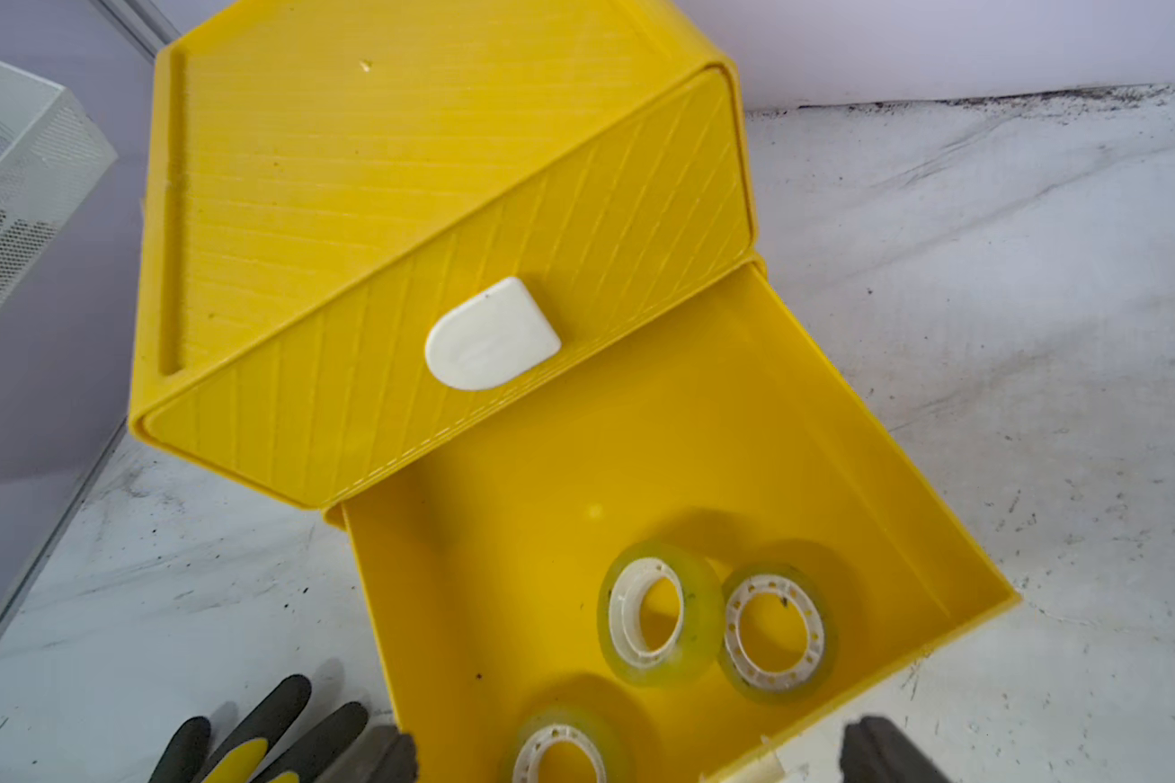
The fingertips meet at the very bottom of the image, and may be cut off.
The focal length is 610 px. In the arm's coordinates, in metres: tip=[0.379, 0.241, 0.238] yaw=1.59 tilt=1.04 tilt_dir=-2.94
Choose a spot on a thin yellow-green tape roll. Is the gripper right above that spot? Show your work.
Thin yellow-green tape roll: at (646, 662)
Where the gripper would land: (715, 775)
Offset right in the image ≈ -0.028 m
Offset up in the image ≈ 0.035 m
Image right, in the arm's axes = (cos(yaw), sin(yaw)) = (cos(1.59), sin(1.59)) = (-0.019, 1.000)
Image up, in the arm's axes = (-sin(yaw), cos(yaw)) = (-1.000, -0.019)
Move = offset right · image right + offset up · image up = -0.028 · (-0.019, 1.000) + 0.035 · (-1.000, -0.019) = (-0.034, -0.029) m
New position = tip + move = (0.379, 0.241) + (-0.034, -0.029) = (0.345, 0.212) m
Length of the move = √((-0.034)² + (-0.029)²) = 0.045 m
Lined up (within 0.02 m)? 0.045 ≥ 0.02, so no
